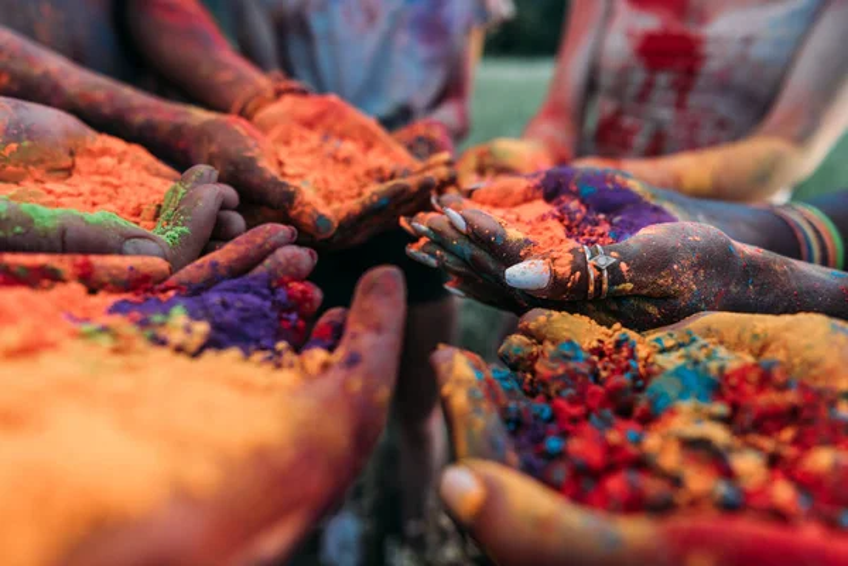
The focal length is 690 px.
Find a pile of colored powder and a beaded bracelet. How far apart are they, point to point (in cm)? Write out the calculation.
Pile of colored powder: at (570, 208), depth ≈ 38.6 cm
Beaded bracelet: at (814, 234), depth ≈ 41.7 cm
Difference in the image plane ≈ 15.5 cm
Depth difference = 41.7 − 38.6 = 3.1 cm
Distance = √(difference in the image plane² + depth difference²) = √(15.5² + 3.1²) = 15.8 cm
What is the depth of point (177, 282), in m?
0.314
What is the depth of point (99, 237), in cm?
31.0
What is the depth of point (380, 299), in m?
0.302
